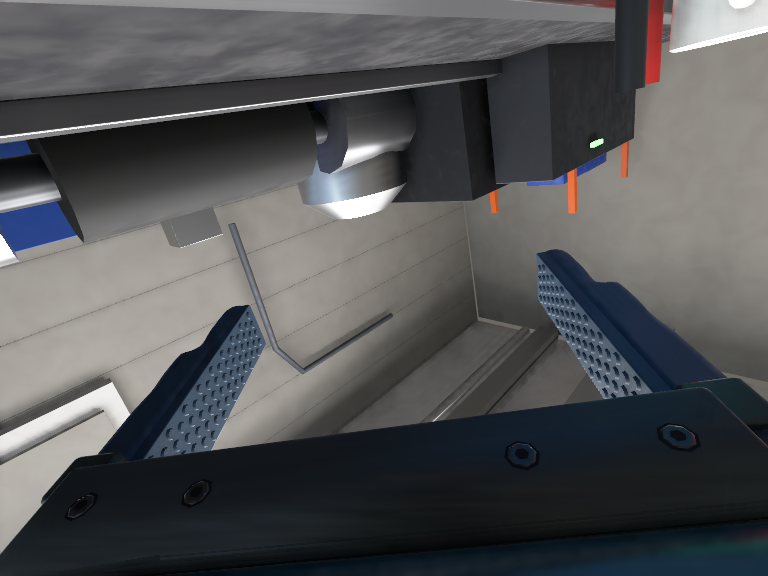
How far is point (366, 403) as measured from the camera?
4.720 m

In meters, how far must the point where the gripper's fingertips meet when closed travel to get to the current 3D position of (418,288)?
4.951

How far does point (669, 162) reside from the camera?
12.252ft

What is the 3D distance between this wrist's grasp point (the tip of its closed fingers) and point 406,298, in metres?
4.807

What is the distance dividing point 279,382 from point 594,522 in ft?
13.262

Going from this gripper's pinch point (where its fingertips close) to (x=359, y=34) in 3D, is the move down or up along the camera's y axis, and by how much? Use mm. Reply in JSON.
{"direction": "up", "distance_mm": 215}

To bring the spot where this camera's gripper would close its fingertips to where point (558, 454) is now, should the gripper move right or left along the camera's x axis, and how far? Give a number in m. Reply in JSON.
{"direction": "right", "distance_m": 0.021}

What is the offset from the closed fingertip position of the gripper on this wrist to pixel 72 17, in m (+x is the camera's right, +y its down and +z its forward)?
(-0.147, -0.130, 0.027)

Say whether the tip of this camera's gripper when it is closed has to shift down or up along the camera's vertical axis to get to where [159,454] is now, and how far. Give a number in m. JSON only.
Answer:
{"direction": "down", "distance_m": 0.036}

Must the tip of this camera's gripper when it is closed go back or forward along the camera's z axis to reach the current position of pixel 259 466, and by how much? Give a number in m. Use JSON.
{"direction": "back", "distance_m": 0.089}

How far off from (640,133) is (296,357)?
4065 millimetres

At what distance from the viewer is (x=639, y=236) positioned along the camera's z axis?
4.171 meters

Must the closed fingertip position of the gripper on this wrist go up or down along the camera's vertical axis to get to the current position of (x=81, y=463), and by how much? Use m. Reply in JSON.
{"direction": "down", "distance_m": 0.034}

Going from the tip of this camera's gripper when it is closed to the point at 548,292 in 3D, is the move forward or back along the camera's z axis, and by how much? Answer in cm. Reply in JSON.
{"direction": "back", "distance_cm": 2.0}

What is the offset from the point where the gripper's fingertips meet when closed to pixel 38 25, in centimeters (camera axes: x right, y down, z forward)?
(-16.3, -12.7, 2.7)

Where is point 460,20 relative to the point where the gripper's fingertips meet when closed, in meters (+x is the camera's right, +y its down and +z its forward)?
(0.066, -0.246, 0.196)

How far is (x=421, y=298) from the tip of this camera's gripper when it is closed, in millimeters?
5027

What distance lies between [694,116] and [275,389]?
4.620 meters

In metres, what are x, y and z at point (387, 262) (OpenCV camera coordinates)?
(0.042, -0.304, 4.628)

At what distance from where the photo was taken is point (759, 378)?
3916 mm
